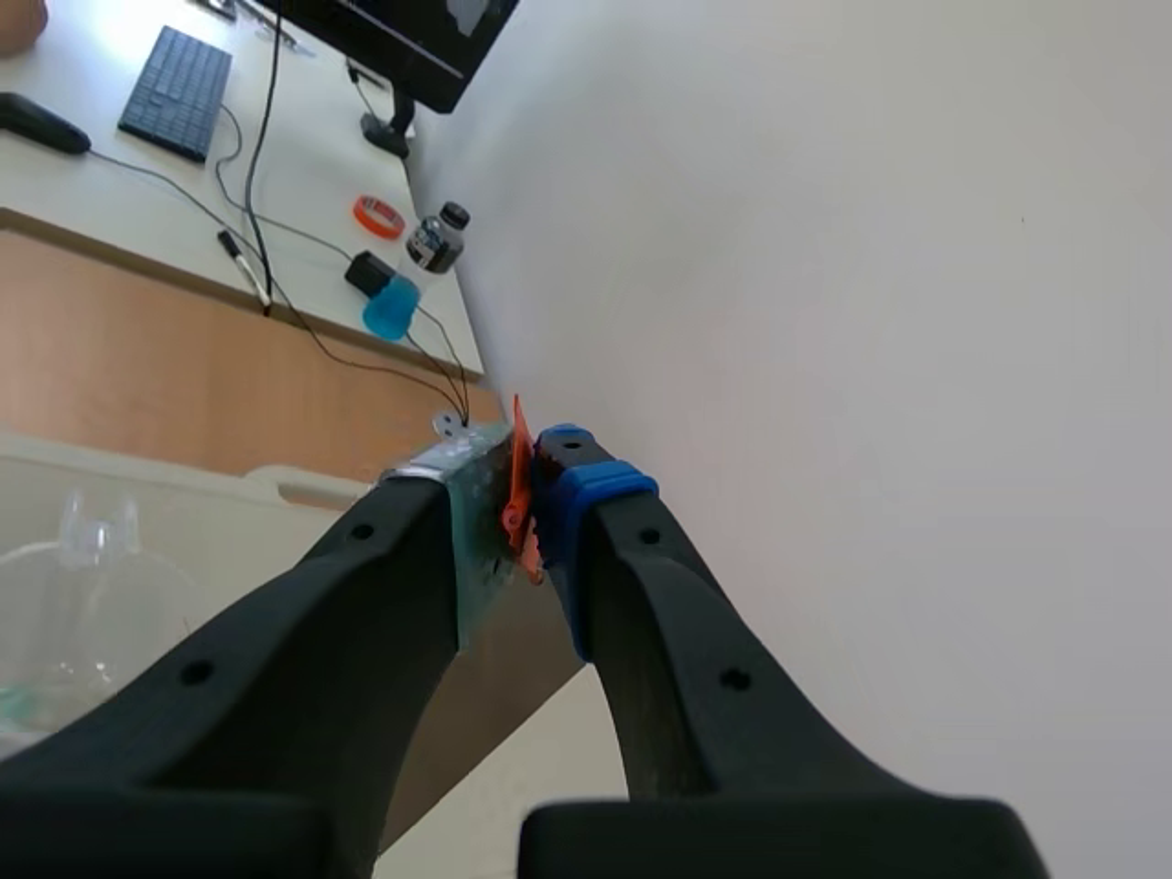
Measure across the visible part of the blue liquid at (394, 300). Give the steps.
Actual size: about 9.5 cm
Edge pixels: (378, 336), (406, 278)
Size in the image = sqrt((406 - 378)^2 + (336 - 278)^2) = 64 px
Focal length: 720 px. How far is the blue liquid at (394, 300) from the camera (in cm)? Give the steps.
Distance from the camera = focal length * actual size / size in the image = 720 * 9.5 / 64 = 106.9 cm
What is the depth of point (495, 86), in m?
1.415
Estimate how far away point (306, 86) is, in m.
1.435
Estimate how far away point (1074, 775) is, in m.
0.499
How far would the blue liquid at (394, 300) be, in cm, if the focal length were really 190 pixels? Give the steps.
Distance from the camera = focal length * actual size / size in the image = 190 * 9.5 / 64 = 28.2 cm
